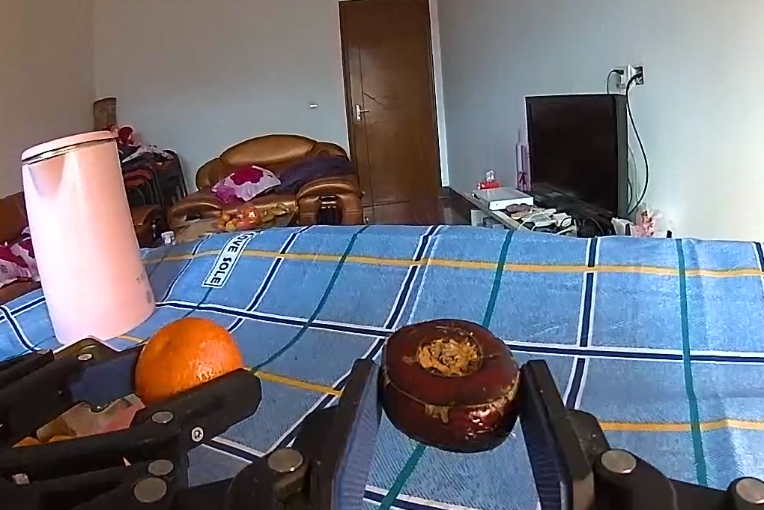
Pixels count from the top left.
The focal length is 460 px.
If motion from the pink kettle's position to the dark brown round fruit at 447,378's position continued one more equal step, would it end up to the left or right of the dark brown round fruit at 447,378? right
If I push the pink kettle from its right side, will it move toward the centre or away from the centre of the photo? away from the centre
